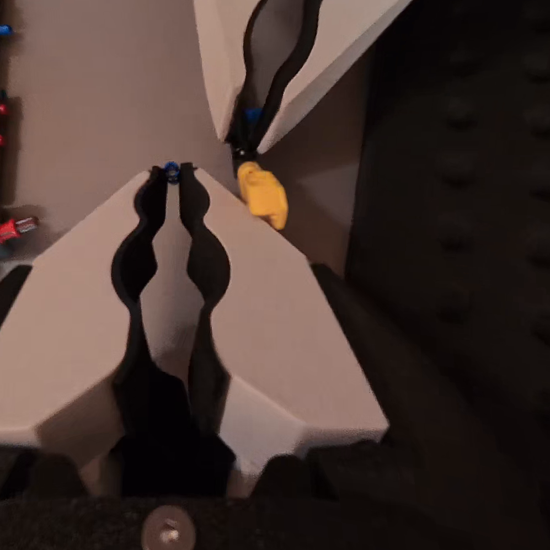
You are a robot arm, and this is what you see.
The vector from the small blue pin @ 170,169 to the black perforated mat @ 540,213 has a length of 11.1 cm.
The estimated depth of the black perforated mat @ 540,213 from the camera is 15.1 cm.
Of the small blue pin @ 170,169 and the spot at pixel 69,26, the camera is closer to the small blue pin @ 170,169.
In this image, the depth of the spot at pixel 321,329 is roughly 8.6 cm.
Seen from the camera, of the spot at pixel 395,352 and the spot at pixel 437,54 the further one is the spot at pixel 437,54.
Relative to the camera, the spot at pixel 364,526 sits at a depth of 5.8 cm.
